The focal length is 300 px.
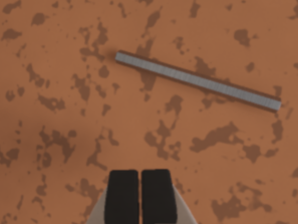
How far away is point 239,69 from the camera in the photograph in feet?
0.347

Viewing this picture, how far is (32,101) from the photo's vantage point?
0.421ft

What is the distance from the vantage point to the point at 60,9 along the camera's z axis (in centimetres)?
12.2

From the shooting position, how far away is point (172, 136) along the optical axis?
0.372 ft

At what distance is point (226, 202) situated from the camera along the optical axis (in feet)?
0.360

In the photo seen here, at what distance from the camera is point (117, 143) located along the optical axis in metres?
0.119

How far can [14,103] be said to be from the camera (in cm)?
13.1

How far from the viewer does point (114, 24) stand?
0.117m

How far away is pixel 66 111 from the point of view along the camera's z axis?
0.124m
